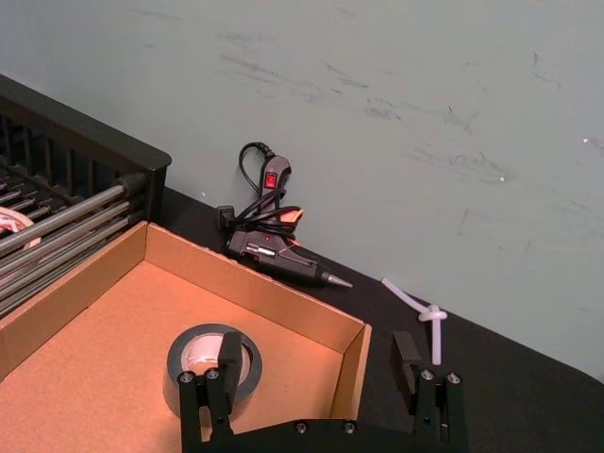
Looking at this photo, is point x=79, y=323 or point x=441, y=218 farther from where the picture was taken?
Point x=441, y=218

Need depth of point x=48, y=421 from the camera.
202 mm

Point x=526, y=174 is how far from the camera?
303 mm

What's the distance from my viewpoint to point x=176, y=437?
215 mm

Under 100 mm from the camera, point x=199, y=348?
No

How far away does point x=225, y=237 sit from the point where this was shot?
379 mm

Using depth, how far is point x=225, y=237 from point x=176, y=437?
201 mm

